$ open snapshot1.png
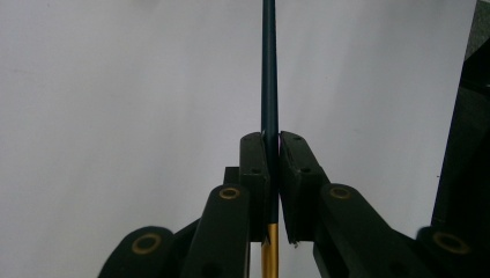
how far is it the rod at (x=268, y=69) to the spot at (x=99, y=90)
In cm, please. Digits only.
18.9
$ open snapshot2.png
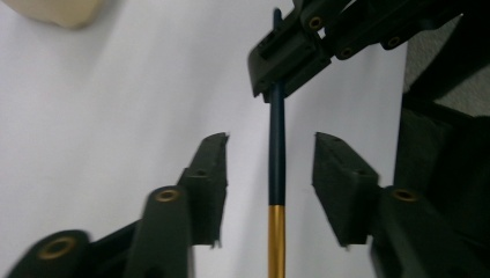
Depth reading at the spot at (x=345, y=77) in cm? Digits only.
23.6
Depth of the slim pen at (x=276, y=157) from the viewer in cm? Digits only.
11.1
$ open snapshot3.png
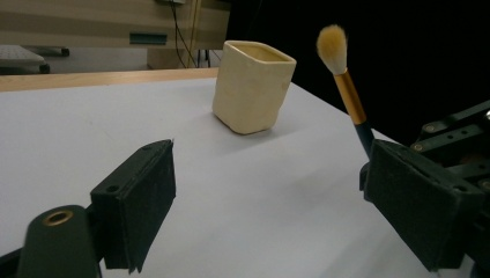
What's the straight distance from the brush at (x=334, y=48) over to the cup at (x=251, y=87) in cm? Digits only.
20.9
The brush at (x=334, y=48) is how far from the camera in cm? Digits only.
10.5
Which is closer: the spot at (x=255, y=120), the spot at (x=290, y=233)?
spot at (x=290, y=233)
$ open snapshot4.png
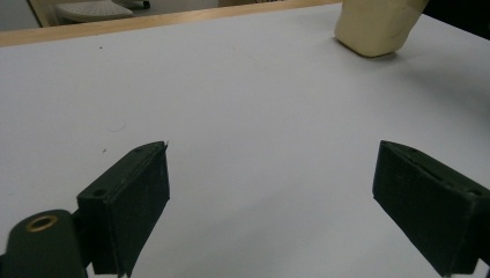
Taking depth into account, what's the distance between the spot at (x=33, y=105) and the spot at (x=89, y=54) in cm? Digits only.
9.7
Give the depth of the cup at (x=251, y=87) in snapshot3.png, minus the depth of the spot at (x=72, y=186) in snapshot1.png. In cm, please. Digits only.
10.8
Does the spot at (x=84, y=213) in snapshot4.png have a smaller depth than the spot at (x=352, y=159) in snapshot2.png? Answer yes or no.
yes
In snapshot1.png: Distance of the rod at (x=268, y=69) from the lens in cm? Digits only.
9.3
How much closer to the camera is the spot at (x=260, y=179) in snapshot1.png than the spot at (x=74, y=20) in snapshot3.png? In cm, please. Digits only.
108.3
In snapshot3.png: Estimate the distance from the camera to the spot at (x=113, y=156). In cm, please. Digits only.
26.4
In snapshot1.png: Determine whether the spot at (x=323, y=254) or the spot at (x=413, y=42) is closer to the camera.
spot at (x=323, y=254)
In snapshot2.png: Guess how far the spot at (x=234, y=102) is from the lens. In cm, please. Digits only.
22.7
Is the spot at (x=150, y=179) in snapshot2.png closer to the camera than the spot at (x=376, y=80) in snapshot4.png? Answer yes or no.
yes
